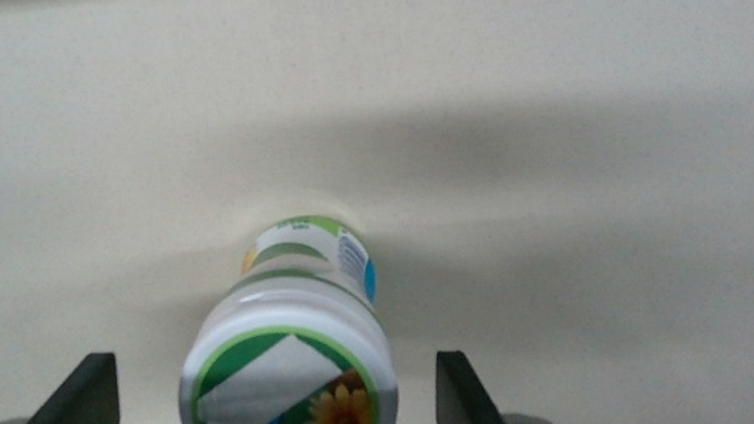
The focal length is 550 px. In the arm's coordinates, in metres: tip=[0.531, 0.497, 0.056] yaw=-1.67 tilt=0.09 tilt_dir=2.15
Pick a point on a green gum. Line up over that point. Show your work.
Green gum: pixel (290, 397)
Going straight down, the gripper lands at: (279, 357)
Offset right in the image: about 0.007 m
Offset up in the image: about 0.008 m (measured in the arm's xy plane; from this camera angle, the point appears below the landing spot)
Image right, in the arm's axes = (cos(yaw), sin(yaw)) = (cos(-1.67), sin(-1.67)) = (-0.099, -0.995)
Image up, in the arm's axes = (-sin(yaw), cos(yaw)) = (0.995, -0.099)
Move = offset right * image right + offset up * image up = 0.007 * (-0.099, -0.995) + 0.008 * (0.995, -0.099) = (0.007, -0.008) m
Target = tip + move = (0.531, 0.497) + (0.007, -0.008) = (0.538, 0.489) m
Length of the move = sqrt(0.007^2 + (-0.008)^2) = 0.011 m
Lined up before moving (within 0.02 m)? 0.011 < 0.02, so yes
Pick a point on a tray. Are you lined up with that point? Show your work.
Tray: pixel (66, 113)
Going straight down, the gripper lands at: (279, 357)
Offset right in the image: about -0.089 m
Offset up in the image: about 0.066 m
Image right, in the arm's axes = (cos(yaw), sin(yaw)) = (cos(-1.67), sin(-1.67)) = (-0.099, -0.995)
Image up, in the arm's axes = (-sin(yaw), cos(yaw)) = (0.995, -0.099)
Move = offset right * image right + offset up * image up = -0.089 * (-0.099, -0.995) + 0.066 * (0.995, -0.099) = (0.074, 0.082) m
Target = tip + move = (0.531, 0.497) + (0.074, 0.082) = (0.605, 0.579) m
Length of the move = sqrt(0.074^2 + 0.082^2) = 0.110 m
Lined up (within 0.02 m)? 0.110 >= 0.02, so no
